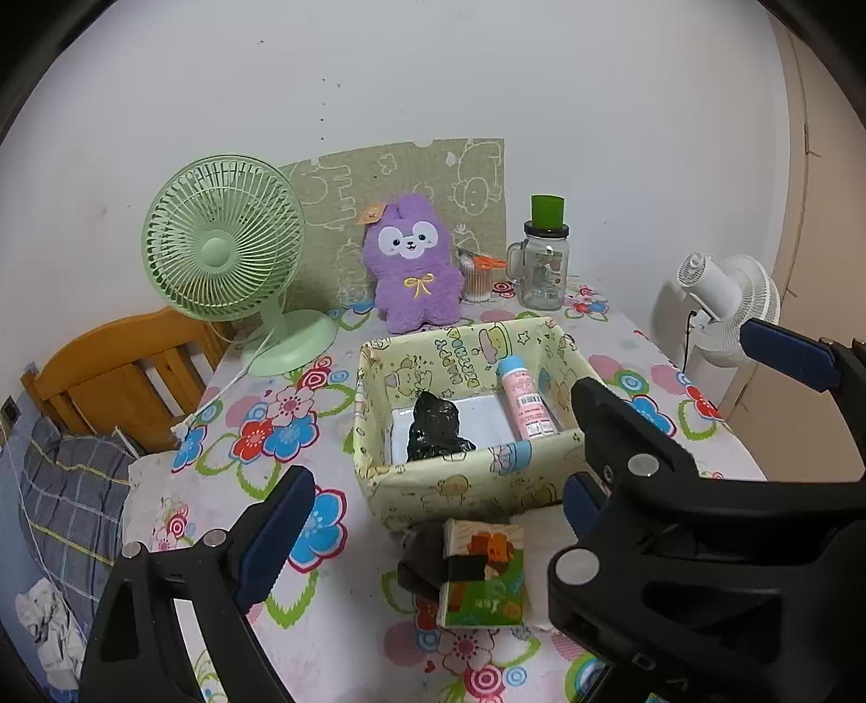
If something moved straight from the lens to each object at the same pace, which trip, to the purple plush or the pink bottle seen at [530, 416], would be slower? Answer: the purple plush
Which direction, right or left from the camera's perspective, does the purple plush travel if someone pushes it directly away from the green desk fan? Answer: right
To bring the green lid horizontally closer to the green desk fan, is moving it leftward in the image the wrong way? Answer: no
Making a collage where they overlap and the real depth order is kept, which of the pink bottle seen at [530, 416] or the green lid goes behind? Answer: the green lid
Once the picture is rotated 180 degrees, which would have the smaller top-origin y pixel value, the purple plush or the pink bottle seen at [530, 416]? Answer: the pink bottle
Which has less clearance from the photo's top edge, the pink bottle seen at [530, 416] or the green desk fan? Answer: the green desk fan
